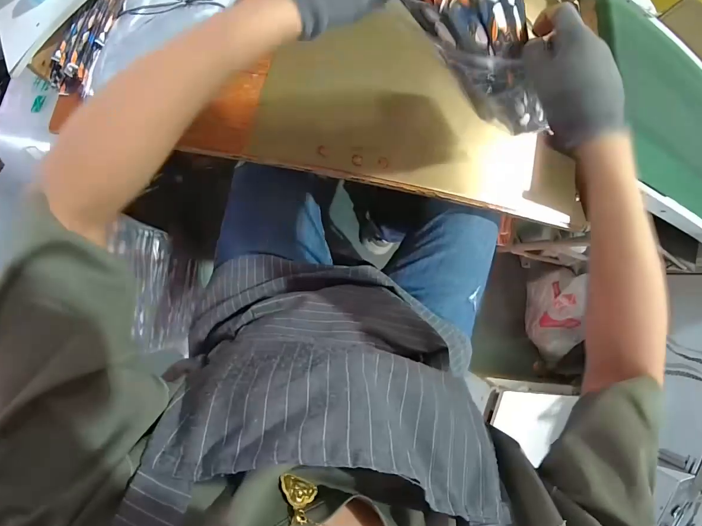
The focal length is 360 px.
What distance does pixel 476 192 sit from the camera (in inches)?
19.34

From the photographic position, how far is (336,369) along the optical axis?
0.22 metres

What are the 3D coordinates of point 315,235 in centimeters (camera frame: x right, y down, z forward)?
(-5.2, -3.9, 52.5)

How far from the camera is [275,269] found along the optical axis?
46.3 cm

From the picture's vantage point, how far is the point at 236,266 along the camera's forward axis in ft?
1.55

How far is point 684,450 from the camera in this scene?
0.80m

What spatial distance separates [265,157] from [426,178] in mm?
221

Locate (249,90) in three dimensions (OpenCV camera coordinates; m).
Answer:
(-0.147, -0.237, 0.453)

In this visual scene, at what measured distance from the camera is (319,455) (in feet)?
0.50

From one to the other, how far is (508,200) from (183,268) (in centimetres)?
68.4

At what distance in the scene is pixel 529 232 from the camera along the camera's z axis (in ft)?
2.94

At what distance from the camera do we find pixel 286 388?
20.1 cm

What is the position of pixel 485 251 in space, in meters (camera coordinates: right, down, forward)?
(0.201, -0.015, 0.518)

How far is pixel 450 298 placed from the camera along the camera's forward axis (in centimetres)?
49.8
